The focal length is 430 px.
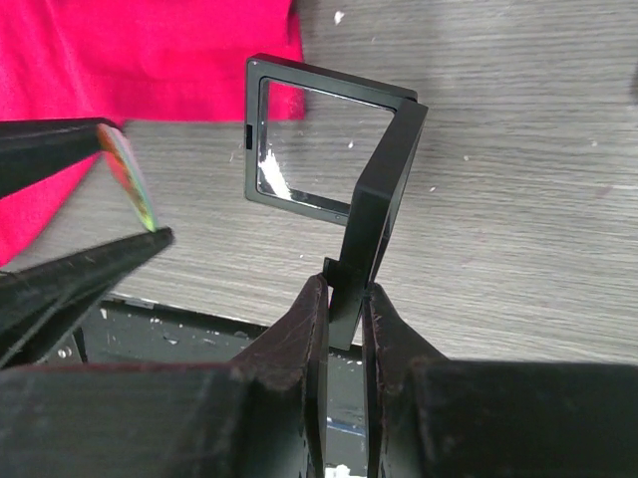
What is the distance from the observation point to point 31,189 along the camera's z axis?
1.121 feet

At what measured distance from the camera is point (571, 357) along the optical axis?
8.67 inches

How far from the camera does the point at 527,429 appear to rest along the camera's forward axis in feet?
0.099

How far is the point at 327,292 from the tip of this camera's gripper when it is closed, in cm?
1.8

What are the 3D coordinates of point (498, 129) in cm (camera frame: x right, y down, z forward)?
(8.5, -5.2, 19.7)

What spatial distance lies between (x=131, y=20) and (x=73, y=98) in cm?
7.9

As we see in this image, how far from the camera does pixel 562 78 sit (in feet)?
0.586

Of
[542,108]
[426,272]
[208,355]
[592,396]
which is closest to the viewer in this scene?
[592,396]

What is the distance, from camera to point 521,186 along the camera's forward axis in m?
0.201

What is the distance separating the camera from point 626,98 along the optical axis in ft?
0.560

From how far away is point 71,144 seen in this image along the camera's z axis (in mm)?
171

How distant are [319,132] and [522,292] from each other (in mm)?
134

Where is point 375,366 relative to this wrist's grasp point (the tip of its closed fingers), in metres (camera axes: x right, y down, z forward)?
(0.000, 0.006, -0.073)

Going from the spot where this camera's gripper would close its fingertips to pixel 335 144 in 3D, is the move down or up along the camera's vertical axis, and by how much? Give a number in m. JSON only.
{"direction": "up", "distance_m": 0.062}

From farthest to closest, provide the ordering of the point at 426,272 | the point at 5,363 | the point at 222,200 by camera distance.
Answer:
the point at 222,200 > the point at 426,272 > the point at 5,363

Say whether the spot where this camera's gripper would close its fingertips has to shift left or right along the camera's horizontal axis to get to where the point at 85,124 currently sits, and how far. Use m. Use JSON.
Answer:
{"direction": "left", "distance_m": 0.098}

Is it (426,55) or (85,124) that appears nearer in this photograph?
(85,124)

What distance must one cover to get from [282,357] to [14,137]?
13.6 cm

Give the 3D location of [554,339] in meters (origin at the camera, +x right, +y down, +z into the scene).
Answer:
(0.127, 0.054, 0.221)

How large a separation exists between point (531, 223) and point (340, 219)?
0.095m

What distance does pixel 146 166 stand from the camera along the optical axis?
0.977 ft

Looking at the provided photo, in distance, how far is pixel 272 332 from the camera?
0.317 ft

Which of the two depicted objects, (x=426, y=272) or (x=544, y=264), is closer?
(x=544, y=264)

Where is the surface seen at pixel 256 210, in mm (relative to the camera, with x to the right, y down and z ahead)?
(-38, -18, 273)

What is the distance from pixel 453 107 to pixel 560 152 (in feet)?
0.178

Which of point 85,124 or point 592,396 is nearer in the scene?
point 592,396

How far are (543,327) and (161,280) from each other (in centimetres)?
26.3
